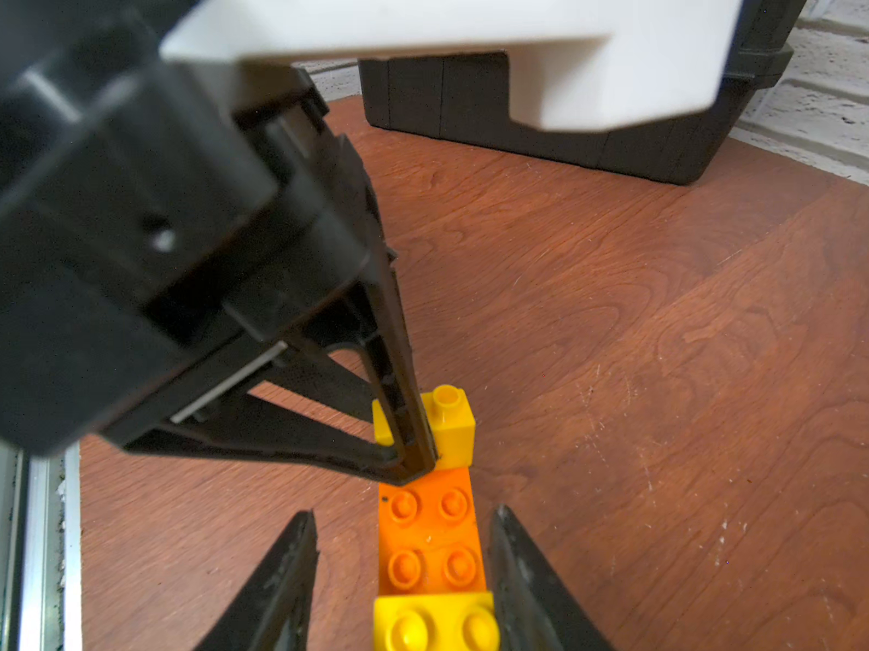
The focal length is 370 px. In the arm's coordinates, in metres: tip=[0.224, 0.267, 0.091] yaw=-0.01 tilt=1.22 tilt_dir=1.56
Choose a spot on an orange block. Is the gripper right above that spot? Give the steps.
Orange block: at (428, 520)
Going straight down, the gripper lands at: (407, 545)
Gap right in the picture ≈ 0.006 m
Gap up in the picture ≈ 0.007 m
Picture right, in the arm's axes = (cos(yaw), sin(yaw)) = (cos(-0.01), sin(-0.01)) = (1.000, -0.010)
Picture up, in the arm's axes = (-sin(yaw), cos(yaw)) = (0.010, 1.000)
Move = gap right × picture right + gap up × picture up = 0.006 × (1.000, -0.010) + 0.007 × (0.010, 1.000) = (0.006, 0.007) m
Goal = tip + move = (0.224, 0.267) + (0.006, 0.007) = (0.230, 0.274) m
Length of the move = √(0.006² + 0.007²) = 0.009 m
Lined up (within 0.02 m)? 0.009 < 0.02, so yes
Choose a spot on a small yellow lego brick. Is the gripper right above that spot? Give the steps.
Small yellow lego brick: at (424, 625)
Going straight down, the gripper lands at: (407, 545)
Gap right in the picture ≈ 0.004 m
Gap up in the picture ≈ -0.018 m
Picture right, in the arm's axes = (cos(yaw), sin(yaw)) = (cos(-0.01), sin(-0.01)) = (1.000, -0.010)
Picture up, in the arm's axes = (-sin(yaw), cos(yaw)) = (0.010, 1.000)
Move = gap right × picture right + gap up × picture up = 0.004 × (1.000, -0.010) + (-0.018) × (0.010, 1.000) = (0.004, -0.018) m
Goal = tip + move = (0.224, 0.267) + (0.004, -0.018) = (0.228, 0.249) m
Length of the move = √(0.004² + (-0.018)²) = 0.018 m
Lined up (within 0.02 m)? 0.018 < 0.02, so yes
